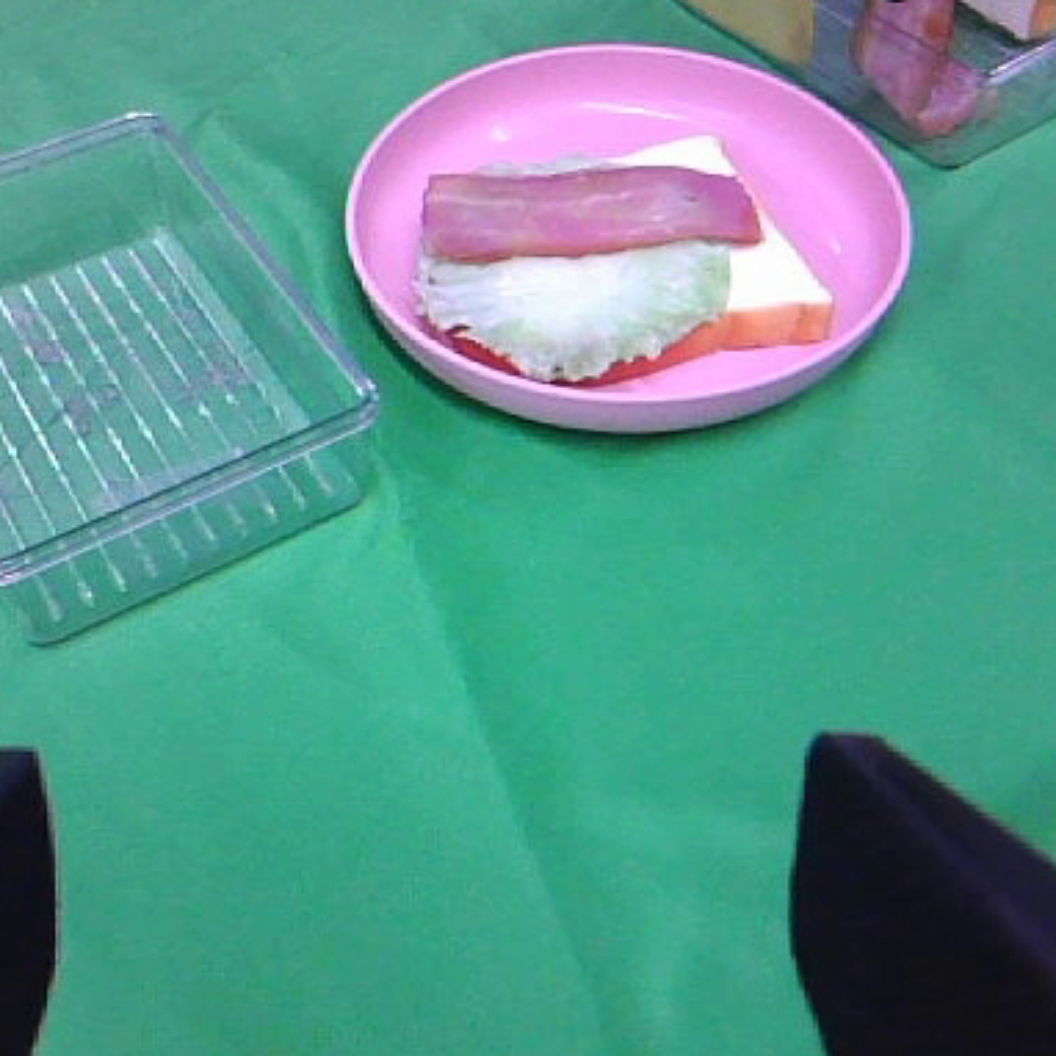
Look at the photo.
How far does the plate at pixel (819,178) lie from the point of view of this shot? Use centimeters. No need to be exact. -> That's 54 cm.
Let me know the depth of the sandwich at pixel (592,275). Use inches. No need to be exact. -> The depth is 20 in.
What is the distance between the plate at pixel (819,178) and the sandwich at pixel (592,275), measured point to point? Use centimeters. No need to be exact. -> It comes to 12 cm.
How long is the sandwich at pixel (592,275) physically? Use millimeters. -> around 141 mm
